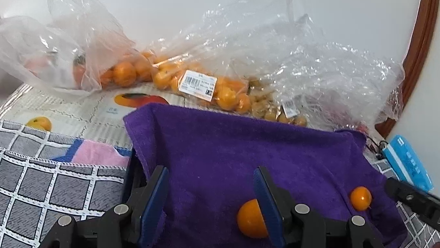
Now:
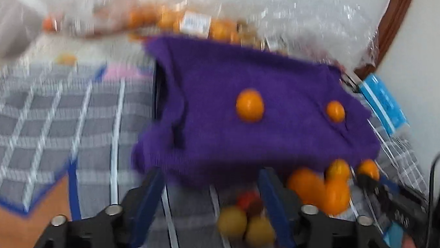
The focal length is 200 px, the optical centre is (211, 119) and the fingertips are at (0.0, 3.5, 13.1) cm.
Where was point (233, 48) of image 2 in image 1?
[242, 120]
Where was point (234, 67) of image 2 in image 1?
[240, 146]
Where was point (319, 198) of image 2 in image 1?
out of view
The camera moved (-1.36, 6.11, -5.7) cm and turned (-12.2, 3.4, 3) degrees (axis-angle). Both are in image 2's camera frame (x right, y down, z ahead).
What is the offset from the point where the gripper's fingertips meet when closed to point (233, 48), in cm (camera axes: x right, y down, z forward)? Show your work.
Match in image 1: (242, 120)
Lens distortion: too large to triangulate
Estimated depth ≈ 29.9 cm
Right of the camera ≈ 3.5 cm
Down from the camera ≈ -11.2 cm
From the fingertips = (right, down, depth) - fingertips = (3.5, -11.2, 29.9) - (0.0, 3.5, 13.1) = (3.5, -14.7, 16.8) cm
Would closing now pinch that exact spot? no
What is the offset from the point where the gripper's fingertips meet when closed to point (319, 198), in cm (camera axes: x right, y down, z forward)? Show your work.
Match in image 1: out of view, so can't triangulate
Estimated depth ≈ 15.1 cm
Right of the camera ≈ 9.6 cm
Down from the camera ≈ 7.0 cm
From the fingertips = (right, down, depth) - fingertips = (9.6, 7.0, 15.1) - (0.0, 3.5, 13.1) = (9.6, 3.5, 2.0) cm
Would closing now pinch that exact spot? no
